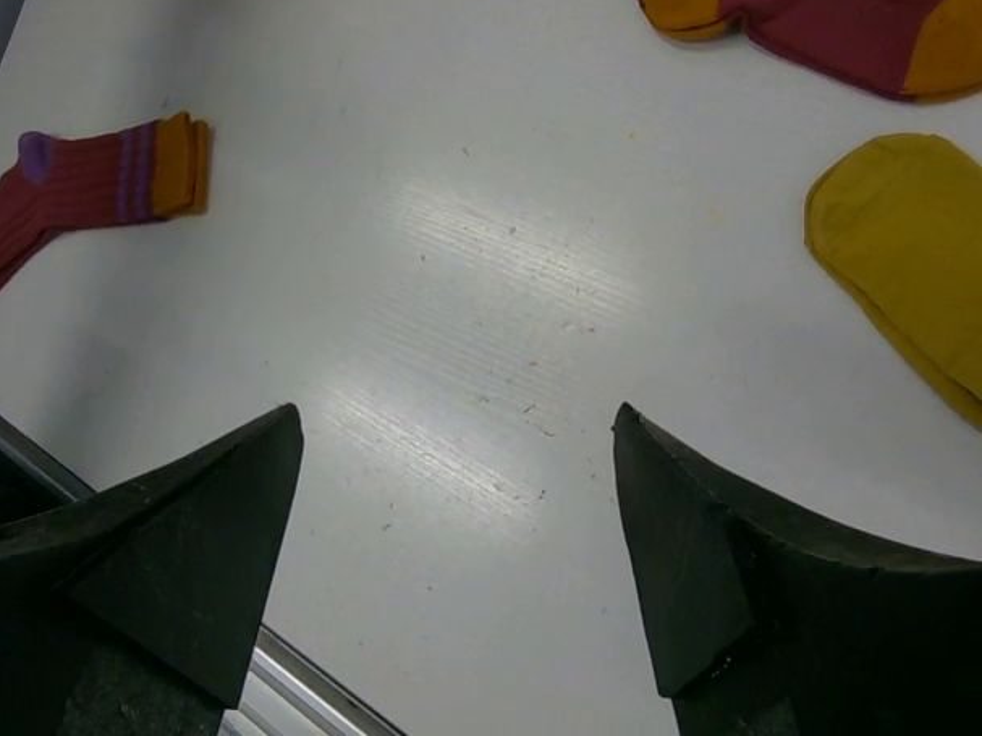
Relative to the gripper, how far over to the left or right is the yellow sock at 893,214, in cm? Say it as you would aloud.
Answer: Right by twenty-two centimetres
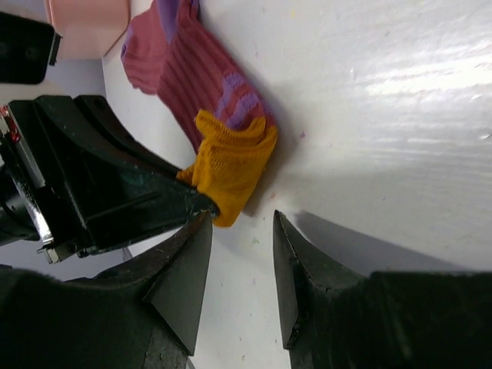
Relative to the gripper, how far over to the left or right is the ribbed maroon sock at 173,59, in cm? Say it as you would aloud.
Answer: Left by five centimetres
